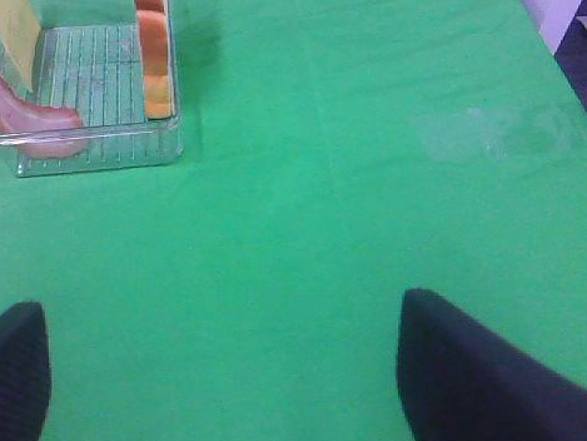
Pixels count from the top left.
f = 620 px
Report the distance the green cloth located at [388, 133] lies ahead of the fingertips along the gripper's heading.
approx. 35.1 centimetres
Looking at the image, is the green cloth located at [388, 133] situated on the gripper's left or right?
right
